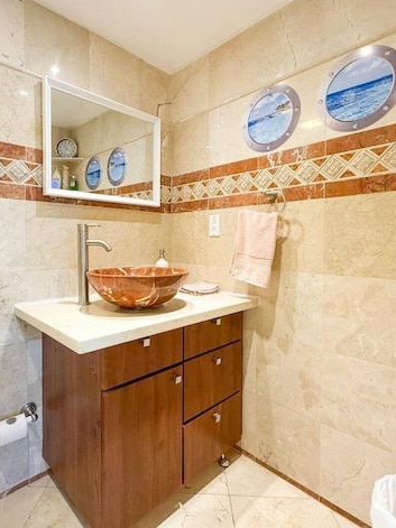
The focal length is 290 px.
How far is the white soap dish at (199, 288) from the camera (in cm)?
160.4
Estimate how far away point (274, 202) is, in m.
1.37
